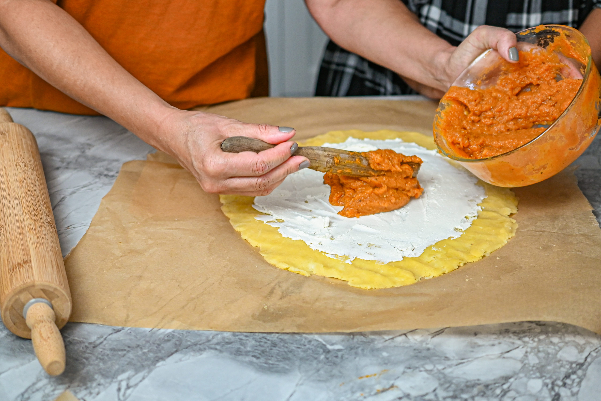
The longest measurement of the yellow dough edge at <378, 272> is around 29.9 centimeters.
The image puts the wooden-handled spatula at a depth of 81.2 centimeters.
At its longest, the orange pumpkin filling at <376, 185> measures roughly 11.6 centimeters.
